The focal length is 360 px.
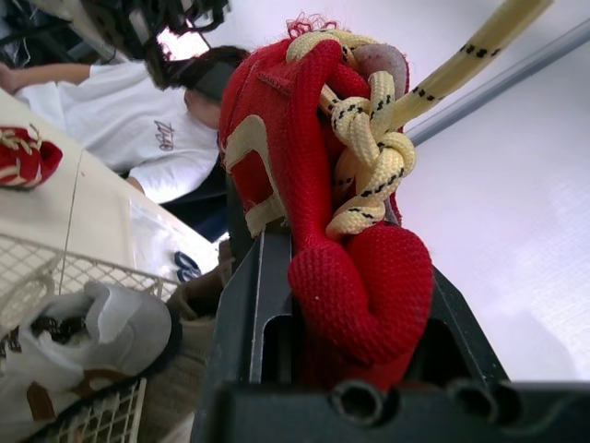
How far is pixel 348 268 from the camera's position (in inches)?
2.44

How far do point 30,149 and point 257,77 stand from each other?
1.490ft

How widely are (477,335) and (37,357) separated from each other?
0.859 ft

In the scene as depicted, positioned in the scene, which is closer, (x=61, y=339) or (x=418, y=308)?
(x=418, y=308)

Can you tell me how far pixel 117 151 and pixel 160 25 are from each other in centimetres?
79.2

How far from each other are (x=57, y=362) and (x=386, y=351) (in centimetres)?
24.5

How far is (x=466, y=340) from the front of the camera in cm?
6.1

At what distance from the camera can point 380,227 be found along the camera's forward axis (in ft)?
0.218

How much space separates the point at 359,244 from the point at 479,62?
0.037 metres

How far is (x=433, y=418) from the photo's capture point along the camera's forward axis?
0.050 meters

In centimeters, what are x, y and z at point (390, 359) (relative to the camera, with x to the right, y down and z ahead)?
(1.5, 2.2, 5.8)

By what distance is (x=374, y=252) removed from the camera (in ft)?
0.207

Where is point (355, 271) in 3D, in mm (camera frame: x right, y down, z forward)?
(10, 9, 63)

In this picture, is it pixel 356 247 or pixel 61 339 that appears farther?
pixel 61 339

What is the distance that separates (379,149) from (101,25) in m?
0.218

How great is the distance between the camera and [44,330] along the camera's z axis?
0.232m

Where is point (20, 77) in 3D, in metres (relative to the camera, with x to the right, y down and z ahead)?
(-0.720, -0.376, 0.934)

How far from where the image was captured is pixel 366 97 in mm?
77

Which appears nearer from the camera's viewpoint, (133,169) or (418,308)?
(418,308)

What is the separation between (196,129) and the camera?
1.013 metres

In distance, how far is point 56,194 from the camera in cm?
51.7

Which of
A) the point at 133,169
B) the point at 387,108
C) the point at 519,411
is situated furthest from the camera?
the point at 133,169

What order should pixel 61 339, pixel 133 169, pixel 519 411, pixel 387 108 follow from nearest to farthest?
pixel 519 411 < pixel 387 108 < pixel 61 339 < pixel 133 169
